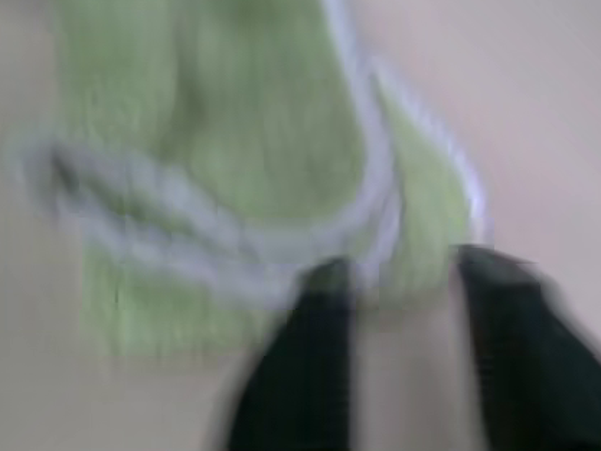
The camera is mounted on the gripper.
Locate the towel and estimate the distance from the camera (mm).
(x=226, y=141), 172 mm
